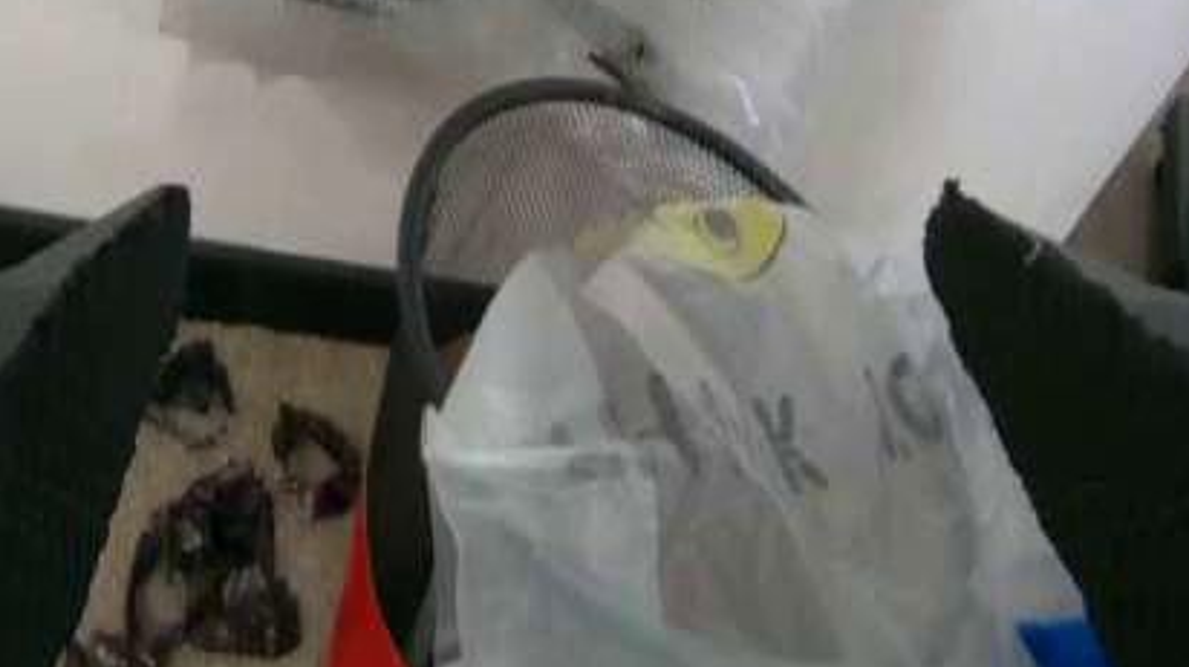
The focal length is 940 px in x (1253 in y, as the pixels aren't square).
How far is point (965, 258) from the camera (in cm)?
11.6
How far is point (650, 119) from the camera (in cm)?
44.0
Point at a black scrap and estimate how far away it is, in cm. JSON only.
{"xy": [298, 431], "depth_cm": 58.5}
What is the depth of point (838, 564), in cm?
30.6
